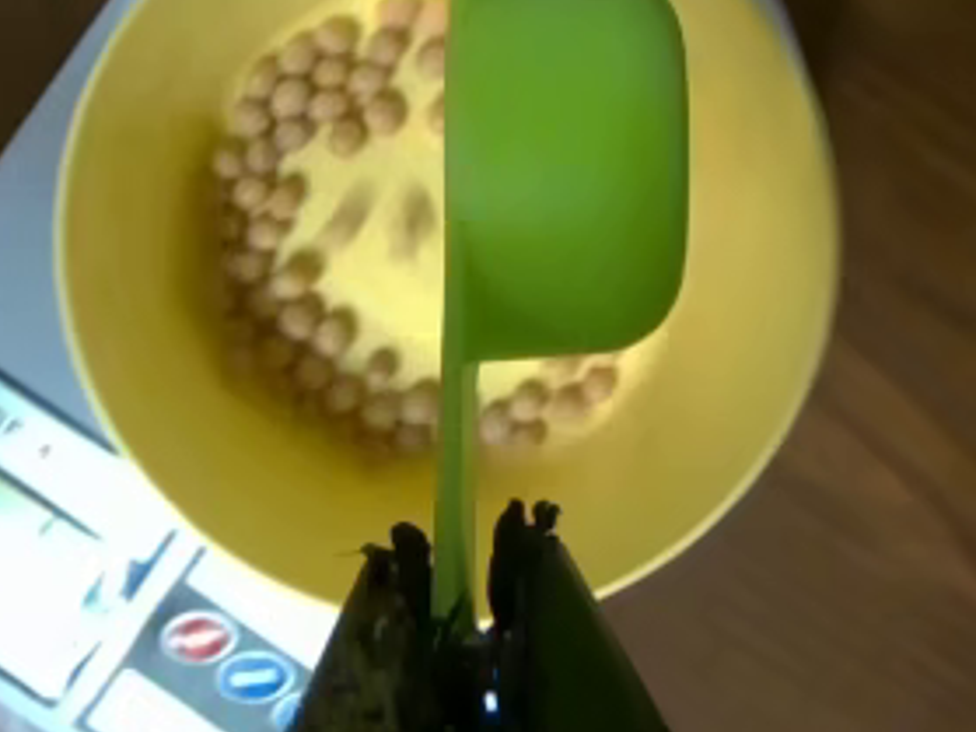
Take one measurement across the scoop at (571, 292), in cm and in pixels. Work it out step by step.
Real size ≈ 2.3 cm
Endpoints: (444, 290), (675, 295)
Size in pixels = √((675 − 444)² + (295 − 290)²) = 231 px
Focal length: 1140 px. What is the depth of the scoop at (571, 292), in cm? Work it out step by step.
Depth = focal length × real size ÷ size in pixels = 1140 × 2.3 ÷ 231 = 11.4 cm
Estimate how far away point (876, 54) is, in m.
0.259
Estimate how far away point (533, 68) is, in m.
0.109
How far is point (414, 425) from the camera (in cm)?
21.1
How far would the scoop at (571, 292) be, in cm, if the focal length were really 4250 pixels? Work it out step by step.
Depth = focal length × real size ÷ size in pixels = 4250 × 2.3 ÷ 231 = 42.3 cm
